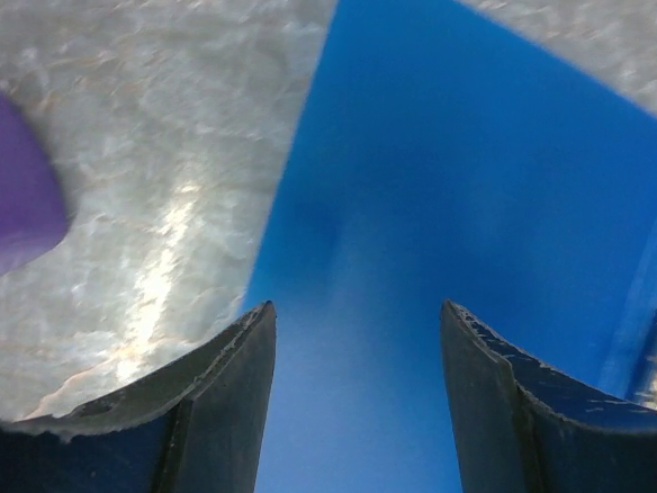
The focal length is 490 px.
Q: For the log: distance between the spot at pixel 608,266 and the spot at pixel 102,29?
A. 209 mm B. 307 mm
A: B
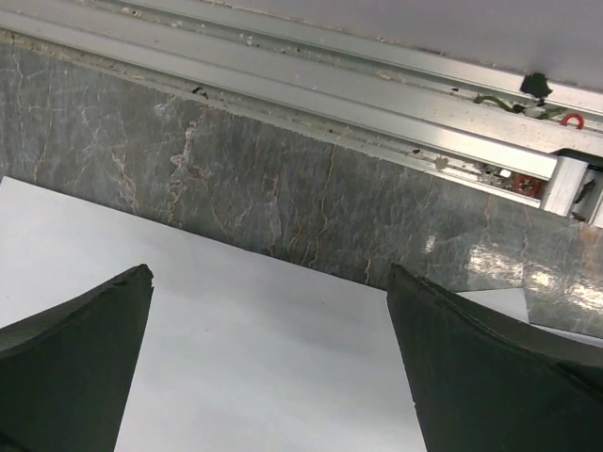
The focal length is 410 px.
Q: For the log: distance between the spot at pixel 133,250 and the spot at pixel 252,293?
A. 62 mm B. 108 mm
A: A
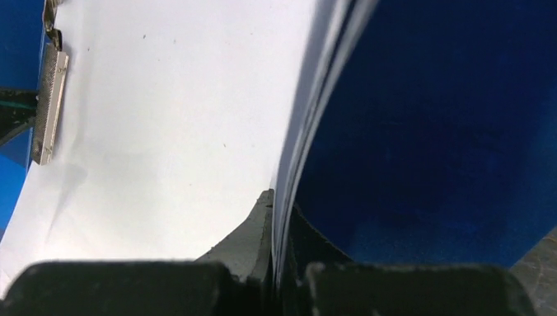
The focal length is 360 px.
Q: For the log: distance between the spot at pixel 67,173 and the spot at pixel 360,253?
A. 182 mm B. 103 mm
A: A
